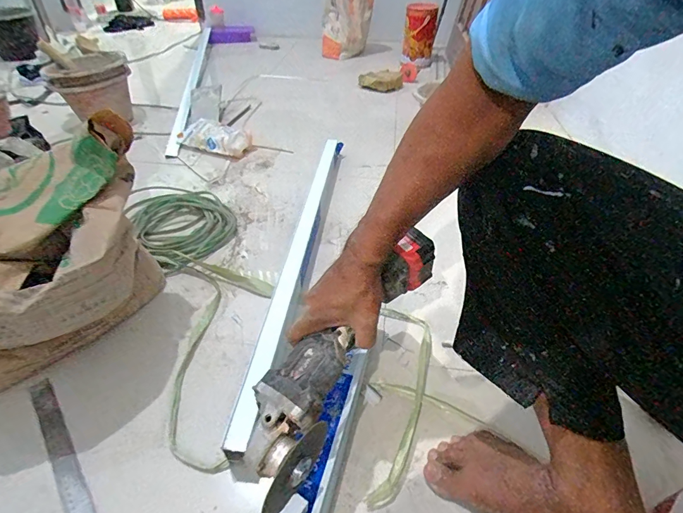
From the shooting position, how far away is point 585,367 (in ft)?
1.314

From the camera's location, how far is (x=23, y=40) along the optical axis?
188.5 cm

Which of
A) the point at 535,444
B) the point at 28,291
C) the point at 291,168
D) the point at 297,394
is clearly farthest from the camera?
the point at 291,168

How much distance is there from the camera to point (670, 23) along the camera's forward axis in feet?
0.818

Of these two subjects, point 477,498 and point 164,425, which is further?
point 164,425

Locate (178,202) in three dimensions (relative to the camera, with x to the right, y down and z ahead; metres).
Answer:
(-0.405, -0.134, 0.953)

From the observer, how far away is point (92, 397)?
23.23 inches

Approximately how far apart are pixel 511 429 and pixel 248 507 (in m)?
0.390

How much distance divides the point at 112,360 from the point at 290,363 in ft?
1.279

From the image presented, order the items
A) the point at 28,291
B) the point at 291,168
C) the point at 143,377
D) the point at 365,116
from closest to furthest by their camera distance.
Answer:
the point at 28,291 → the point at 143,377 → the point at 291,168 → the point at 365,116

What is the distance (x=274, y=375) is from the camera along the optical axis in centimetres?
42.0

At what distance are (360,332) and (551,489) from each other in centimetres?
27.6

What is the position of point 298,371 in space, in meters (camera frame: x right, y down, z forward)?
(-0.047, 0.125, 0.419)

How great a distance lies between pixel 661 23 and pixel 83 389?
30.83 inches

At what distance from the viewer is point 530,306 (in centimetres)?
43.8

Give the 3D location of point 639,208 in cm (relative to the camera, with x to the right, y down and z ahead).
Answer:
(28.7, -4.7, 37.0)

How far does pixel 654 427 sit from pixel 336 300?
52.9 centimetres

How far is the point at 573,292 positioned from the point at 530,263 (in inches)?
2.06

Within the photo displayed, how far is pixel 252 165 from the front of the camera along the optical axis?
1173 mm

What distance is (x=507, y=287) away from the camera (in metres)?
0.454

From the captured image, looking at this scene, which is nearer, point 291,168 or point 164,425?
point 164,425

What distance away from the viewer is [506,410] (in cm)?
59.1

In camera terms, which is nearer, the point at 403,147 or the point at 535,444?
the point at 403,147
